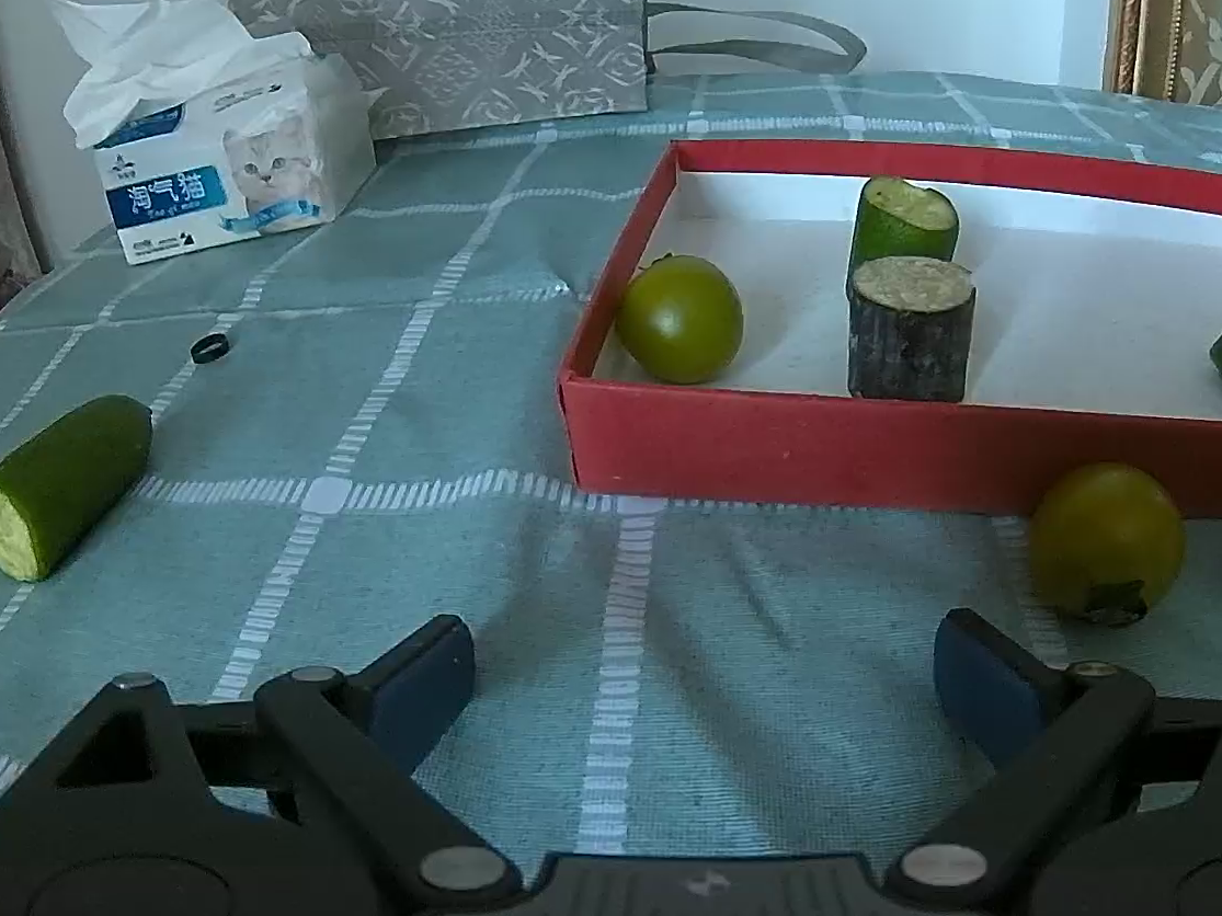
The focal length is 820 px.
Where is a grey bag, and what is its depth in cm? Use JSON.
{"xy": [472, 24], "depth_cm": 43.7}
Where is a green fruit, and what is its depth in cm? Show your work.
Pixel: (680, 321)
Opposite edges: (639, 273), (726, 367)
Size in pixels = √((726 − 639)² + (367 − 273)²) = 128 px
Real size ≈ 3.6 cm
Depth = focal length × real size ÷ size in pixels = 820 × 3.6 ÷ 128 = 23.1 cm
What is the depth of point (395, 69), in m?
0.436
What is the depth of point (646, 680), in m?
0.158
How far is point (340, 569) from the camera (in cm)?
18.5
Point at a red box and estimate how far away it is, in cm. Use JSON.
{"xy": [643, 439], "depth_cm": 18.9}
